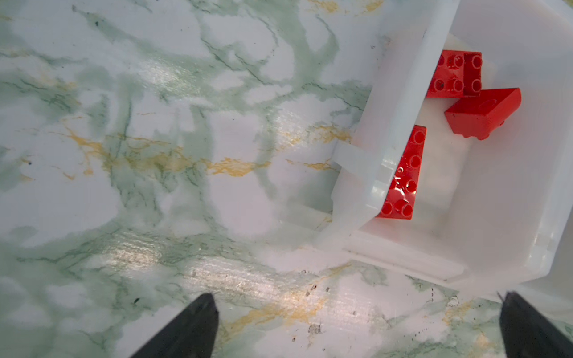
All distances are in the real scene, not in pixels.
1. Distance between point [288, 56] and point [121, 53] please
About 9.3 cm
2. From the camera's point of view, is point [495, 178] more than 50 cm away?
No
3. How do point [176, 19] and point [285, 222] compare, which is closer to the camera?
Point [176, 19]
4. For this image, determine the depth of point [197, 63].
About 19.2 cm
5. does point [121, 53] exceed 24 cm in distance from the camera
No
